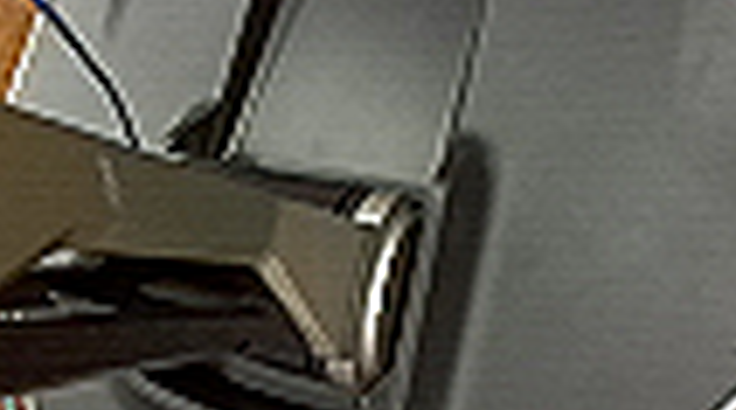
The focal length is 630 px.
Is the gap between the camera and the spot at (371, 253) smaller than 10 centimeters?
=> no
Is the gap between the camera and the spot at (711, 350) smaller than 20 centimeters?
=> no
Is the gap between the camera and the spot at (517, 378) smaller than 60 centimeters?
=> yes
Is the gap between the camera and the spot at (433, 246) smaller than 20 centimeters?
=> no
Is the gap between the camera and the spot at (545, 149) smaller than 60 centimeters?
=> yes
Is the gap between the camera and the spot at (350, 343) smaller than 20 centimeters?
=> no
